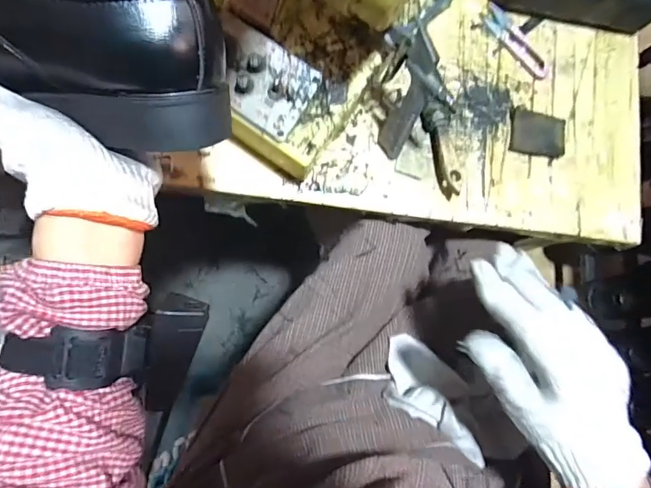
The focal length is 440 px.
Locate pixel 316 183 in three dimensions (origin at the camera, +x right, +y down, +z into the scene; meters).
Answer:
(-0.010, -0.061, 0.447)

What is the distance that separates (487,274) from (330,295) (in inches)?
6.85

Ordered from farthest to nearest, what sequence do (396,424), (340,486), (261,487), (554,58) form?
(554,58) > (396,424) > (261,487) > (340,486)

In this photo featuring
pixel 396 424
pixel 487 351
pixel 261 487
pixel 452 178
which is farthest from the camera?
pixel 452 178

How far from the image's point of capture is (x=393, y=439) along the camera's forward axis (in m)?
0.384

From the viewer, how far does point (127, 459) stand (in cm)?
26.9

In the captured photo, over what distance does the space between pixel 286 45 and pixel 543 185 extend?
309mm

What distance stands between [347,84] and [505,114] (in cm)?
19.4

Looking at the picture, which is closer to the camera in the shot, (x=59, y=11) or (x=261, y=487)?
(x=59, y=11)

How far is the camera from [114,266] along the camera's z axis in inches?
9.97

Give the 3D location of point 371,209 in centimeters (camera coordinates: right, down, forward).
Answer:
(4.7, -3.5, 45.4)

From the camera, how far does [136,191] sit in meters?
0.258

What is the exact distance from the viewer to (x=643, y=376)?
0.820 meters

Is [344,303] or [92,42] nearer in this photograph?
[92,42]

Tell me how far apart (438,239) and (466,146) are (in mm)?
127

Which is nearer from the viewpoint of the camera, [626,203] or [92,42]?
[92,42]

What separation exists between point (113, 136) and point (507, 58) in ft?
1.428

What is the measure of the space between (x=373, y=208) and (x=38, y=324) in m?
0.312

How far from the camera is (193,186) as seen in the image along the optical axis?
0.436 metres

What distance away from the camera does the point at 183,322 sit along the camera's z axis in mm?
269

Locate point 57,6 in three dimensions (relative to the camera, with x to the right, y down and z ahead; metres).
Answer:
(-0.141, -0.125, 0.229)

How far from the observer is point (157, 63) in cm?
23.6

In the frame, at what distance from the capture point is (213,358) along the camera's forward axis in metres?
0.889
